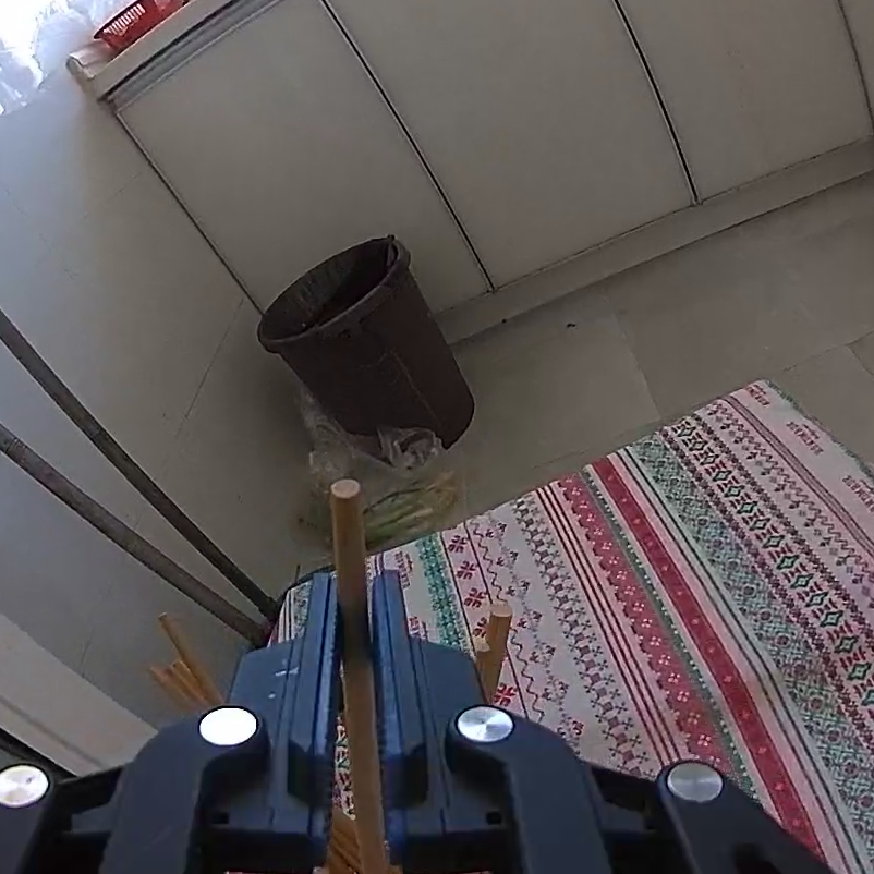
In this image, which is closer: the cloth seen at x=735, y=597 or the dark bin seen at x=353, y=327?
cloth
